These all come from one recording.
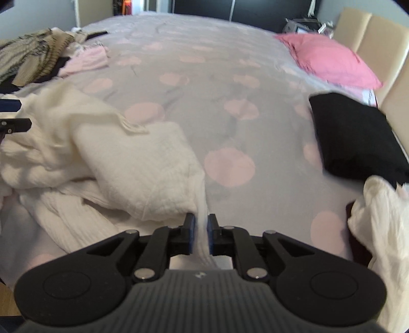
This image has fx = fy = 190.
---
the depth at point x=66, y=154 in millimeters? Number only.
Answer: 160
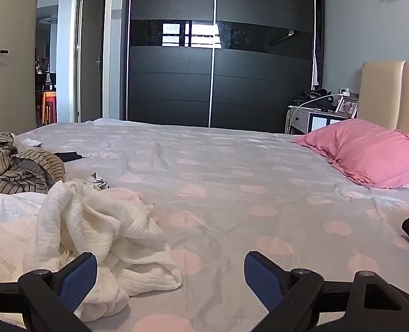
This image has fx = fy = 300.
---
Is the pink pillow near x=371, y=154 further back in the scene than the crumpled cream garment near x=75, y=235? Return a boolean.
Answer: True
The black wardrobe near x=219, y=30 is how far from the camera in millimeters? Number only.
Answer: 2425
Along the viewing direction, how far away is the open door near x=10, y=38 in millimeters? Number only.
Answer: 1879
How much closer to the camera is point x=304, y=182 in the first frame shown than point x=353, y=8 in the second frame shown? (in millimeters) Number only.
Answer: 1586
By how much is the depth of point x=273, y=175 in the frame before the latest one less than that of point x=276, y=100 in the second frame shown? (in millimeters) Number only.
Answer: 2303
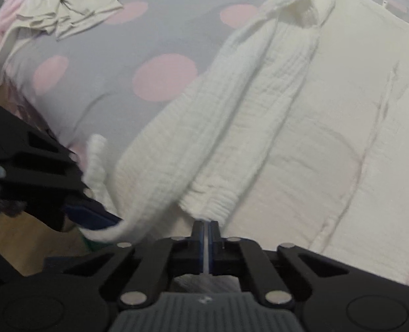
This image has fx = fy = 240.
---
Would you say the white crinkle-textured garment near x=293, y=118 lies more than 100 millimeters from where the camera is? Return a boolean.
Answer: True
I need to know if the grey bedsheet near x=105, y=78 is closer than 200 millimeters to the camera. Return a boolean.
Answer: False
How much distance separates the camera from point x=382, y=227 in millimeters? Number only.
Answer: 154
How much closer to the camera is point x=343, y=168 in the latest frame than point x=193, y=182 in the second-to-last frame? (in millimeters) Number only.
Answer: 584
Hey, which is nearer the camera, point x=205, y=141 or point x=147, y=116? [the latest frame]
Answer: point x=205, y=141
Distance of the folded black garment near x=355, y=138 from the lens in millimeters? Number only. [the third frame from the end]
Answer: 253
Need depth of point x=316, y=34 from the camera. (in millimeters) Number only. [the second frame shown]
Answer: 2432
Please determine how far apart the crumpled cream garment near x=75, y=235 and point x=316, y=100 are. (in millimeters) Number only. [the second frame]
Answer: 2165
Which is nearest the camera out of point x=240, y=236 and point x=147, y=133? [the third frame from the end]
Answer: point x=240, y=236
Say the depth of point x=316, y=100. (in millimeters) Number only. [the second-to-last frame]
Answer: 2139
